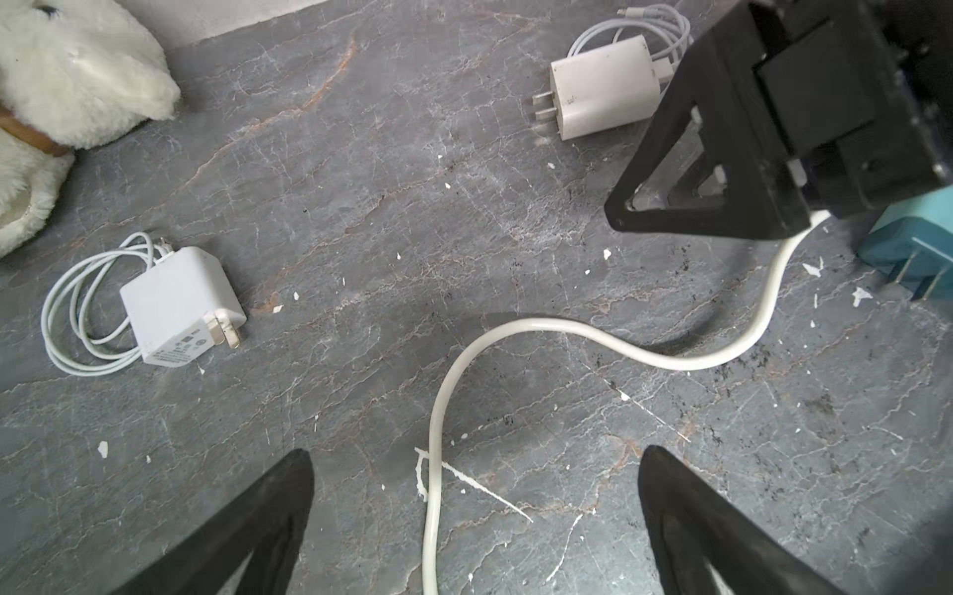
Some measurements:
### Is the gripper located left or right of the plush dog in the camera view?
Right

### keeping the gripper still, which horizontal direction in the frame should the white charger block at (180, 300) go to line up with it?
Right

### Does moving the gripper forward 8 cm result in the fingertips passing the plush dog? True or false?
False

### In the frame, which way do you look from the white charger block at (180, 300) to find the plush dog: down or up?
Up

